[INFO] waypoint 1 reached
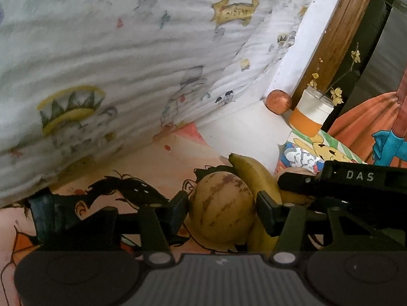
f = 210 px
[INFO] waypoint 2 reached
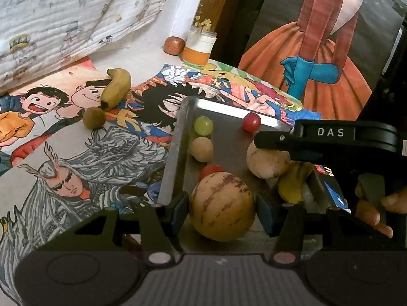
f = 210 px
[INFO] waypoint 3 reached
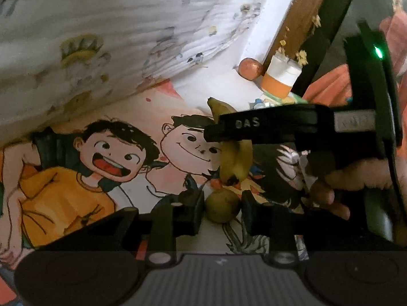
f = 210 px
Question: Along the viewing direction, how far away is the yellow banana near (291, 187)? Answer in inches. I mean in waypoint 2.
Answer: 8.7

